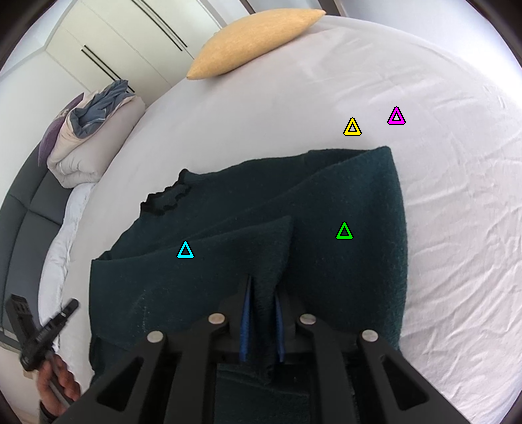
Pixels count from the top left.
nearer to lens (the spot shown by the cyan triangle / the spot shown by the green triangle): the spot shown by the green triangle
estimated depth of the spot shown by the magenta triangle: 5.7 inches
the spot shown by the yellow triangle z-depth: 6.5 inches
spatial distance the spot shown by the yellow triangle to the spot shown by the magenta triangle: 1.9 inches
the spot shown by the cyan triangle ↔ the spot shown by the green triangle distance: 5.5 inches
